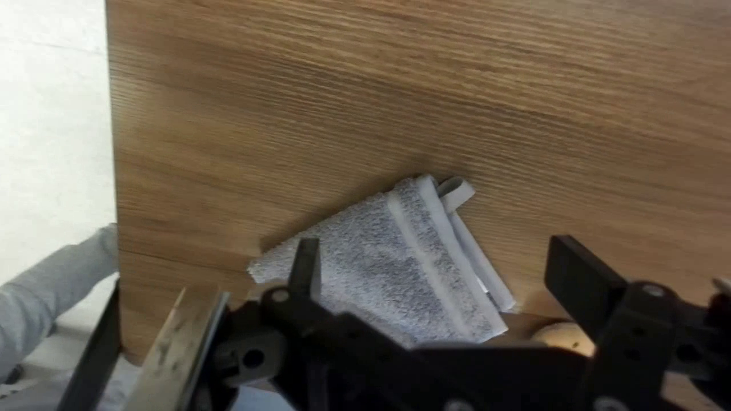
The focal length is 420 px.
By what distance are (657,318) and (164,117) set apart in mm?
339

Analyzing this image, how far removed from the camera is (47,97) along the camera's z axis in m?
1.098

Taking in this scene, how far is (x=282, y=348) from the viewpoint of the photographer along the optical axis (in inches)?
4.30

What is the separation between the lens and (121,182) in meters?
0.351

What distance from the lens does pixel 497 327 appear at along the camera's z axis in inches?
14.94

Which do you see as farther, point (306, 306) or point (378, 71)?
point (378, 71)

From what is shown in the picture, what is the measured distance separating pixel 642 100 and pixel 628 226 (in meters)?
0.104

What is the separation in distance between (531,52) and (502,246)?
0.520 feet

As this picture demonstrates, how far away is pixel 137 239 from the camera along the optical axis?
379 mm

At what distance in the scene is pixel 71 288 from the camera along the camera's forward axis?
94.4cm

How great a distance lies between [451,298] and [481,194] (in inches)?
3.72

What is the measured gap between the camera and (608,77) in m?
0.302

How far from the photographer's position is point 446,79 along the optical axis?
0.311m

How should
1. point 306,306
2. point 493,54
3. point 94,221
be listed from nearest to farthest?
point 306,306 < point 493,54 < point 94,221

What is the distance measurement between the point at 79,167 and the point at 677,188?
4.465ft

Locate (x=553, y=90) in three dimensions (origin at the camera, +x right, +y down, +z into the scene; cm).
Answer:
(13.8, -8.6, 30.8)

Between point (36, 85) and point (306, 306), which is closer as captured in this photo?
point (306, 306)

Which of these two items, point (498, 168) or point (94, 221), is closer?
point (498, 168)

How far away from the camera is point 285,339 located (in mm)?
104

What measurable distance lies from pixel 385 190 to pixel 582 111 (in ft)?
0.527

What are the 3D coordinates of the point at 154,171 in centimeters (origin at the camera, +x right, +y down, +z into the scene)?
(-17.4, -2.9, 34.6)

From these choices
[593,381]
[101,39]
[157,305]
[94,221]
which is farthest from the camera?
[94,221]

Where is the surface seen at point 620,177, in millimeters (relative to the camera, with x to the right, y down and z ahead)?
(201, -23, 331)
